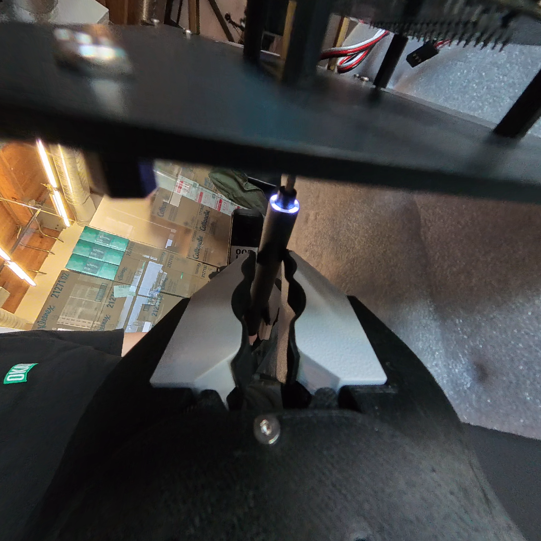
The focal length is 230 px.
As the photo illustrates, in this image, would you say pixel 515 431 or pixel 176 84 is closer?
pixel 176 84

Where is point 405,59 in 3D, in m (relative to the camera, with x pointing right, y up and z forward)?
(0.083, 0.129, 0.138)

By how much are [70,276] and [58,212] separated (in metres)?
3.115

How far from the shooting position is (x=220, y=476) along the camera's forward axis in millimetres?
43

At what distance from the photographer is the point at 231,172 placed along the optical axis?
4.968ft

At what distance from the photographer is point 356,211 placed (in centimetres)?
14.4

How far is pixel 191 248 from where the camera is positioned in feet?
7.832

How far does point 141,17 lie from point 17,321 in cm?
592.1

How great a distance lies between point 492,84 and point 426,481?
0.479 ft

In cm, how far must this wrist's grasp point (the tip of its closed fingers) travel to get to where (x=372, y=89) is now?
9.9

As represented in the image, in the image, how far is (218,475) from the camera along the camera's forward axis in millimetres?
44

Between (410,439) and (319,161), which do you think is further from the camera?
(410,439)

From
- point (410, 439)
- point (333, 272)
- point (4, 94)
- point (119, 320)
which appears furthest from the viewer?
point (119, 320)

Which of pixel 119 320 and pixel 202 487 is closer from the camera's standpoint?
pixel 202 487

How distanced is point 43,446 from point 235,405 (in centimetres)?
23.6

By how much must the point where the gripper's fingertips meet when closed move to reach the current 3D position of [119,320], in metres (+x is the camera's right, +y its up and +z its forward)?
(-1.234, -0.421, 1.709)

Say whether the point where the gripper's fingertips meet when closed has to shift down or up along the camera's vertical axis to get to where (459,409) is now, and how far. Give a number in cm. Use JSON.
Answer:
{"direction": "down", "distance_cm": 6.0}

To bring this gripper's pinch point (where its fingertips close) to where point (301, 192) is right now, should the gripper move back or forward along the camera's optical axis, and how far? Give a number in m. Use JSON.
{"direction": "forward", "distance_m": 0.061}

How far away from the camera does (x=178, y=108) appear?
0.111ft

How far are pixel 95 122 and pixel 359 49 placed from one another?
0.681ft

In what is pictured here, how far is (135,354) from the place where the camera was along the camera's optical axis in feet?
0.241

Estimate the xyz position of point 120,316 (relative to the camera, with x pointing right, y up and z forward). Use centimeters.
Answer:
(-123.6, -37.7, 187.0)

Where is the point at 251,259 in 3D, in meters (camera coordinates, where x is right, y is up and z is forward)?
(-0.011, 0.006, 0.127)

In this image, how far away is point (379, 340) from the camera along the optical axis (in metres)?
0.076

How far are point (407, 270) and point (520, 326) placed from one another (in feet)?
0.137

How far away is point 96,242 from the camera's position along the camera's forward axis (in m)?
1.935

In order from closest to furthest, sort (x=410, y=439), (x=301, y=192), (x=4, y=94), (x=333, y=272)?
1. (x=4, y=94)
2. (x=410, y=439)
3. (x=333, y=272)
4. (x=301, y=192)
